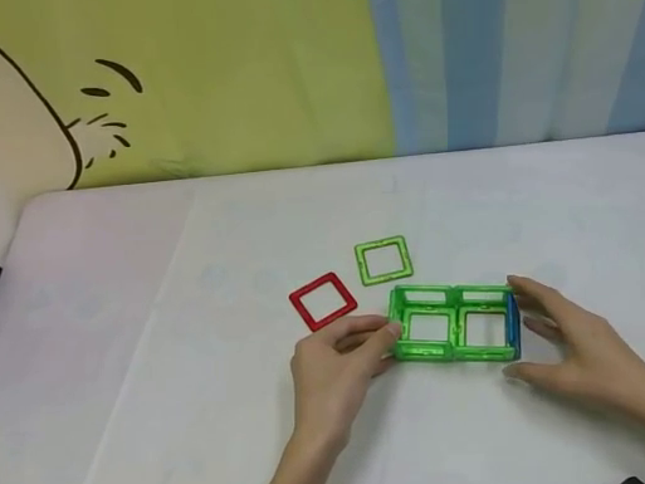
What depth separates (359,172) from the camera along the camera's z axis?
0.702 metres

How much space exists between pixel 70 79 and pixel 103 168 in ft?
0.529

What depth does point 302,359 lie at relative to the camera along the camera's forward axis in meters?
0.479

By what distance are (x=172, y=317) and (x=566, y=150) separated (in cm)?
49.0

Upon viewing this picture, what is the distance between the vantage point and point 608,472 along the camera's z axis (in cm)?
45.2

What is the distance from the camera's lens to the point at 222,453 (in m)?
0.554

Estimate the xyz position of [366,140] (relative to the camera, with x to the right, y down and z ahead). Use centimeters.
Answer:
(5.3, -13.1, 67.8)

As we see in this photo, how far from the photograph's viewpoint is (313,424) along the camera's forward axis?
17.25 inches

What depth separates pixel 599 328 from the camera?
448 millimetres

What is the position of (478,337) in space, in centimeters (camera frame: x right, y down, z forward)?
(14.9, 10.2, 54.8)

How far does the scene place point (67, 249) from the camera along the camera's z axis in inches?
28.19

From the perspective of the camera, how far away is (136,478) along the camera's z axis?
0.561m

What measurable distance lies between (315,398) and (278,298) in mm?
189

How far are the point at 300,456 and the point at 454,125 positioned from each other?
413 millimetres

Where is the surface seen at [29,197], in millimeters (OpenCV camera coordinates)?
(-343, -60, 765)

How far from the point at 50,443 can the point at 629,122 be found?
0.705 metres

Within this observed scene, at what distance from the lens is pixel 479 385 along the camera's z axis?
0.529 m
